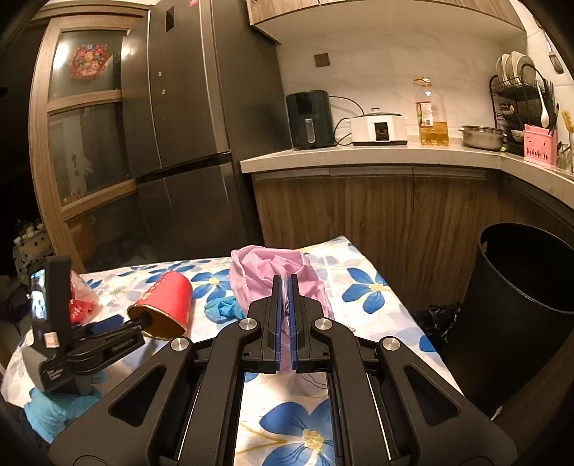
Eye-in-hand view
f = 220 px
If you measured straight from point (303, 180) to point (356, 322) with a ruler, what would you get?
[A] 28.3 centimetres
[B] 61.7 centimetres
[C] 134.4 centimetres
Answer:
[B]
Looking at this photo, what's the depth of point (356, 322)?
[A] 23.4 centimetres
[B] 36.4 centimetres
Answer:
[A]
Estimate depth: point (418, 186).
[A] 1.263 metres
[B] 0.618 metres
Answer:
[B]
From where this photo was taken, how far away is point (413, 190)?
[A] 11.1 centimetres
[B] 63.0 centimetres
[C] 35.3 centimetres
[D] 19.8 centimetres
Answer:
[B]
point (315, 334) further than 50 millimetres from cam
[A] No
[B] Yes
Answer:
[B]
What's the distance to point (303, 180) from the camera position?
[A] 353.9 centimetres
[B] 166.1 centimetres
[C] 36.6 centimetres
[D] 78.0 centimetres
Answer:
[D]
